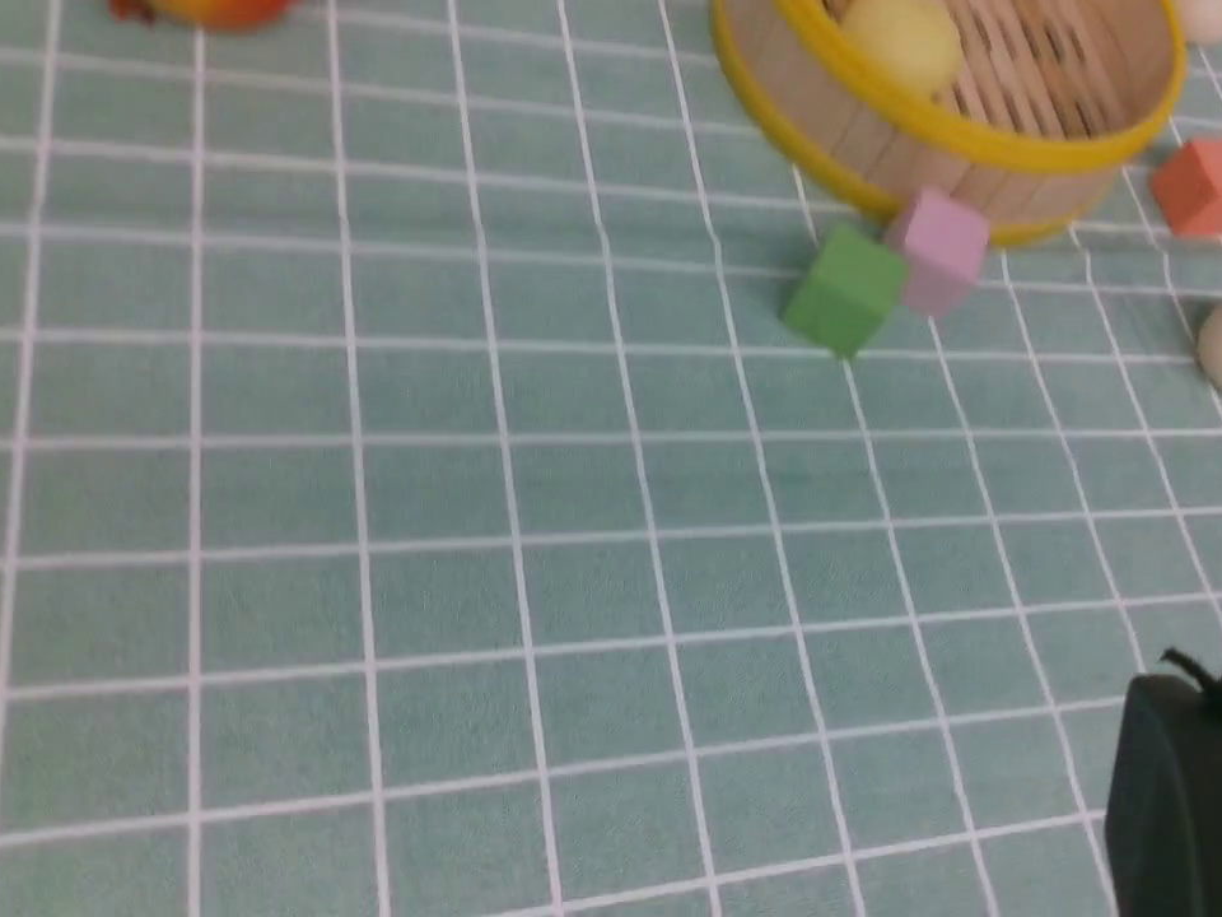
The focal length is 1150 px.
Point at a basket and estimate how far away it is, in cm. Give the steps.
Pixel: (1054, 110)
Edge pixels: (759, 122), (1165, 122)
Apparent size = 1165 - 759 = 406 px
True size: about 17.7 cm
Depth = focal length * true size / apparent size = 1150 * 17.7 / 406 = 50.1 cm
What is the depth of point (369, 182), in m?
0.42
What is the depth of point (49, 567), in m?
0.33
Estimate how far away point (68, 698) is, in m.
0.32
